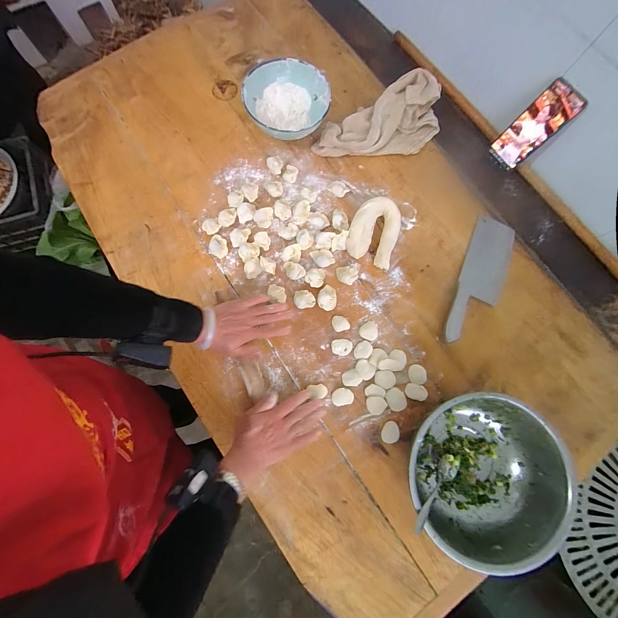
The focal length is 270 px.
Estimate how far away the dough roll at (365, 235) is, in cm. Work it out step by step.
Opposite edges: (378, 196), (358, 259)
True span: about 13.5 cm
Span in pixels = sqrt((378 - 358)^2 + (259 - 196)^2) = 66 px
Depth = focal length * true span / span in pixels = 270 * 13.5 / 66 = 55.2 cm
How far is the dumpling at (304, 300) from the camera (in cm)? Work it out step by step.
Opposite edges: (293, 299), (315, 299)
True span: about 4.5 cm
Span in pixels = 315 - 293 = 22 px
Depth = focal length * true span / span in pixels = 270 * 4.5 / 22 = 55.2 cm
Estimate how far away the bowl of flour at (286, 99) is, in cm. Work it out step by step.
Opposite edges: (241, 99), (331, 99)
True span: about 19.3 cm
Span in pixels = 331 - 241 = 90 px
Depth = focal length * true span / span in pixels = 270 * 19.3 / 90 = 57.9 cm
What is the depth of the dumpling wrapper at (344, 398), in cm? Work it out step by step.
Opposite edges: (330, 397), (354, 397)
True span: about 4.4 cm
Span in pixels = 354 - 330 = 24 px
Depth = focal length * true span / span in pixels = 270 * 4.4 / 24 = 49.5 cm
